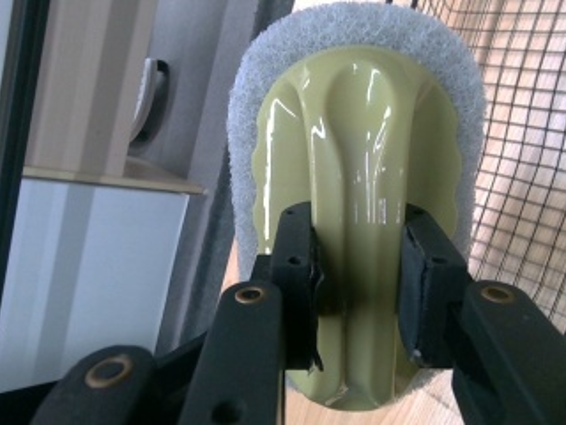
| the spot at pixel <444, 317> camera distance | 0.078 metres |
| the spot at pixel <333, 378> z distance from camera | 0.095 metres |
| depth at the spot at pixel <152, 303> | 1.498 metres |
